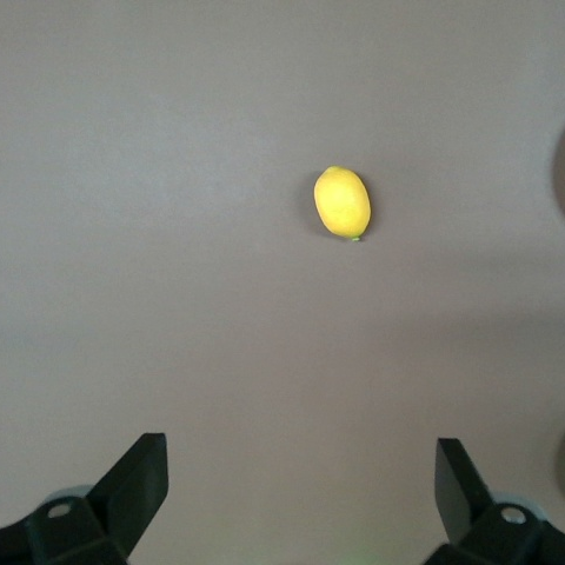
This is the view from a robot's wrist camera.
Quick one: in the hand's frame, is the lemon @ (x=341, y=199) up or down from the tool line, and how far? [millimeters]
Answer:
Move the gripper 131 mm up.
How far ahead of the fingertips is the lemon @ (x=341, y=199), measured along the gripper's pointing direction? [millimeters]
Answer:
I'd say 371 mm.
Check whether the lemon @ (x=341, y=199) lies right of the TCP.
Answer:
yep
